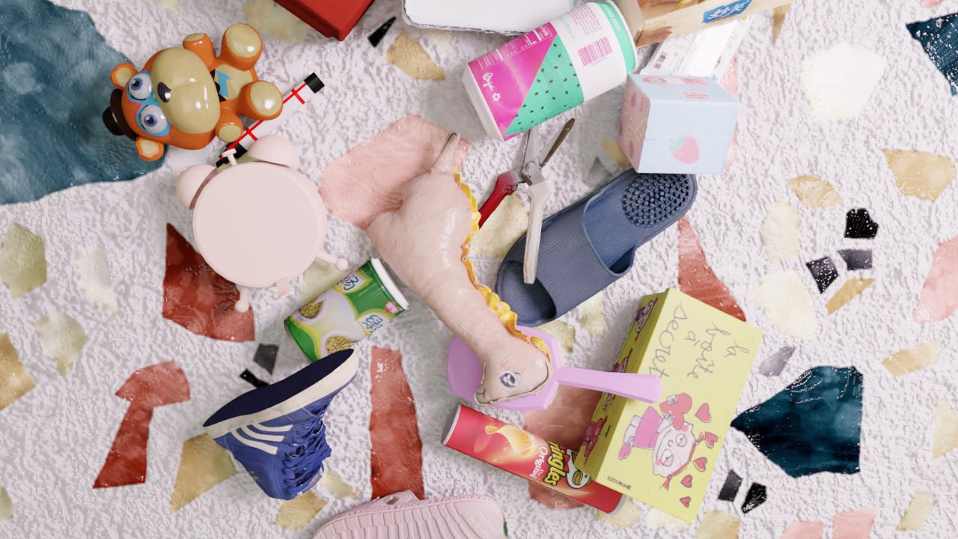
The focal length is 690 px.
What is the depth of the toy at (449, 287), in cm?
71.2
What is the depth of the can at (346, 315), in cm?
74.0
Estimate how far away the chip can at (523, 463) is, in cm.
78.4
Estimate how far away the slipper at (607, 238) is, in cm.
74.3
